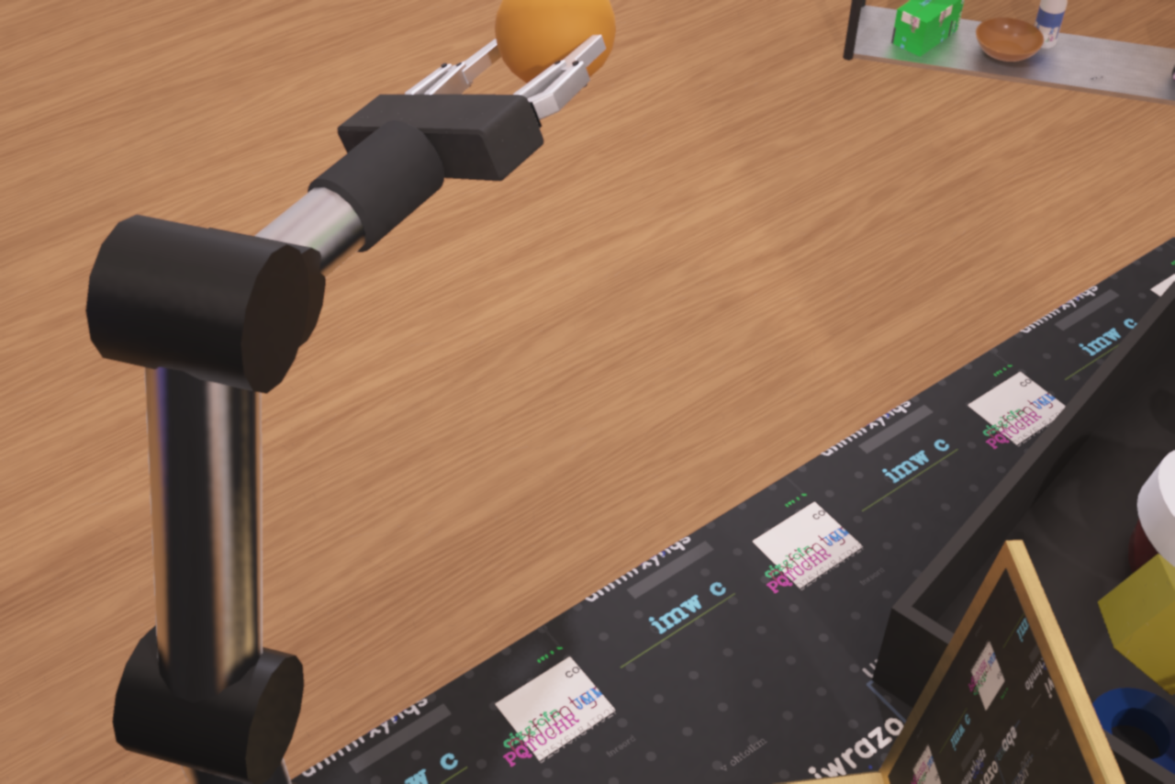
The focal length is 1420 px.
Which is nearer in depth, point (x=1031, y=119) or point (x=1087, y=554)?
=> It's point (x=1087, y=554).
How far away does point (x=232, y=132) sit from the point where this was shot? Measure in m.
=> The depth is 2.60 m.
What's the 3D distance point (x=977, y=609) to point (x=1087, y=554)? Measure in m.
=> 0.26 m or so.
